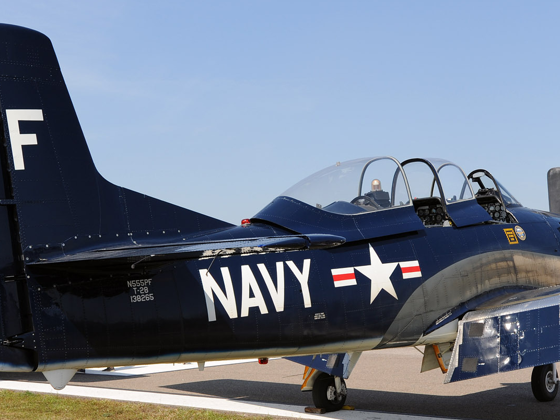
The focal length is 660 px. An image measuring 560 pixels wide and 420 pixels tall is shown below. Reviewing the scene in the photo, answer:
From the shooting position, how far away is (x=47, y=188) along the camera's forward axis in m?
5.51

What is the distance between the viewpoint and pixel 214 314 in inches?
223

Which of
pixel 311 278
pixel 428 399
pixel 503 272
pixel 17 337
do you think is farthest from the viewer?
pixel 428 399

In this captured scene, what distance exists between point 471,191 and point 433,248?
157 centimetres

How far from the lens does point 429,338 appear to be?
7489 millimetres

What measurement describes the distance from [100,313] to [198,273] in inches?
34.6

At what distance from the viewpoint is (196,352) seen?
5589 mm

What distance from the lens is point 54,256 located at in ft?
17.4

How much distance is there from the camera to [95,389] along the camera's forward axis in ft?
42.7

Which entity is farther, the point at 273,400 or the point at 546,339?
the point at 273,400

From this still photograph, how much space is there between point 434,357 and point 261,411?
3.01 metres

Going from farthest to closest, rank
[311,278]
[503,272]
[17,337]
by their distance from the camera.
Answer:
[503,272] > [311,278] > [17,337]

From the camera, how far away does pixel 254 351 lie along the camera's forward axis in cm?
597

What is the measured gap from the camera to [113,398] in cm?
1156

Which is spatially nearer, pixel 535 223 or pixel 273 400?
pixel 535 223

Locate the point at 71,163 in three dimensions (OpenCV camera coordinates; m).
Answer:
(-1.75, -0.39, 5.66)

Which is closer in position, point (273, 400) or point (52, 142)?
point (52, 142)

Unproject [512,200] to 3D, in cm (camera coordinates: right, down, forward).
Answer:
(346, -14, 964)

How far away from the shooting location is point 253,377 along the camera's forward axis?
48.6 ft

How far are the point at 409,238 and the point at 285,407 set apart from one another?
4.34m

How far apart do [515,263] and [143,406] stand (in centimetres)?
627

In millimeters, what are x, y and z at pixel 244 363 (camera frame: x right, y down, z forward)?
(-992, 4343, 18394)

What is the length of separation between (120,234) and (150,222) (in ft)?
1.01
